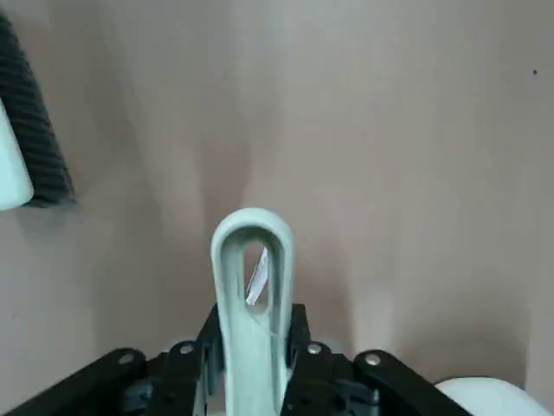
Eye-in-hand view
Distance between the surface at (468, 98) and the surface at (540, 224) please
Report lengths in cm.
13.5 cm.
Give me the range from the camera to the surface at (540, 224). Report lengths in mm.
301 mm.
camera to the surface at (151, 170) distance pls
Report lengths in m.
0.273 m.
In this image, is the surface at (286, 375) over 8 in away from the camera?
No.
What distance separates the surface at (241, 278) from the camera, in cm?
13.9 cm.
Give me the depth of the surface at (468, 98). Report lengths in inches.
10.8 in.
